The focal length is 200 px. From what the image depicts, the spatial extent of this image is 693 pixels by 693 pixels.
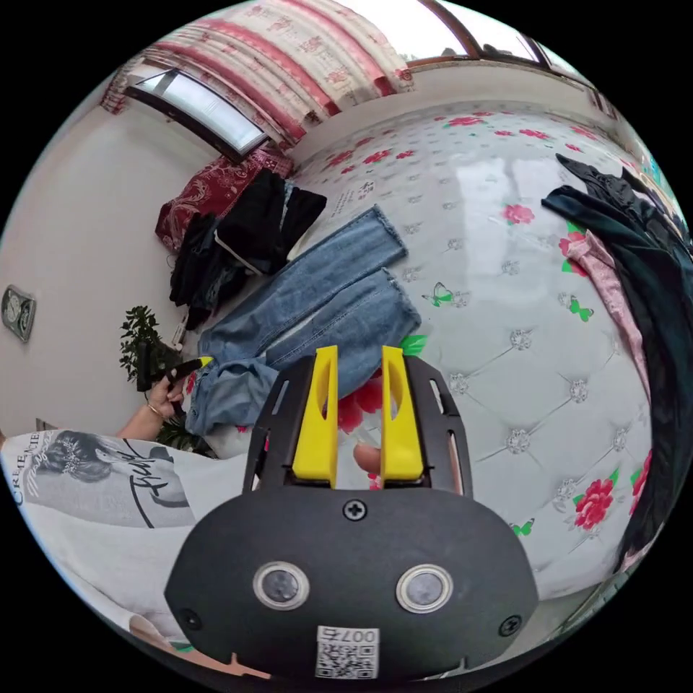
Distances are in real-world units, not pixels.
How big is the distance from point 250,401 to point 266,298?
34.2cm

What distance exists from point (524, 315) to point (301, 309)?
487 mm

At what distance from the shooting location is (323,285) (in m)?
0.50

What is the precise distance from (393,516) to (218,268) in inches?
37.23

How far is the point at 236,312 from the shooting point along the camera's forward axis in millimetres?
745

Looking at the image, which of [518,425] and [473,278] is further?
[473,278]

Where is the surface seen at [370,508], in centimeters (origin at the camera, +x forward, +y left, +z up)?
(4.4, -0.6, -4.1)

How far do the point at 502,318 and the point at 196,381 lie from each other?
1045 mm

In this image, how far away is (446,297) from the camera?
12.78 inches

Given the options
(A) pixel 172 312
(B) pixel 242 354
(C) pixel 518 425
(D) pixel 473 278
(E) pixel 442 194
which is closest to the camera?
(C) pixel 518 425

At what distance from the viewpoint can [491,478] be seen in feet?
0.65

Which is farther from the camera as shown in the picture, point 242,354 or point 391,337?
point 242,354

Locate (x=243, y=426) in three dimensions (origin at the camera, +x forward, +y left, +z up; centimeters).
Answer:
(50.2, 28.8, -20.4)

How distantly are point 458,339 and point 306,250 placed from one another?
534 millimetres

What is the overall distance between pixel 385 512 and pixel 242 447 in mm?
565

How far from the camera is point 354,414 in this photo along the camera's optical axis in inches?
13.40

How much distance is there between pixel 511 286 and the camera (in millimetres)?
263

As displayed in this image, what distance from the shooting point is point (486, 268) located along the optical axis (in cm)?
29.7

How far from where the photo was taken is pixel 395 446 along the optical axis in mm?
66

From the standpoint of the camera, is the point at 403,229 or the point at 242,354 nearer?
the point at 403,229

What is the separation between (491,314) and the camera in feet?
0.89

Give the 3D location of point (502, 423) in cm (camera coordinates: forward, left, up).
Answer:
(21.8, -21.5, -9.6)

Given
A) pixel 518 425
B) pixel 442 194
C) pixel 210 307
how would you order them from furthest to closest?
pixel 210 307 > pixel 442 194 > pixel 518 425
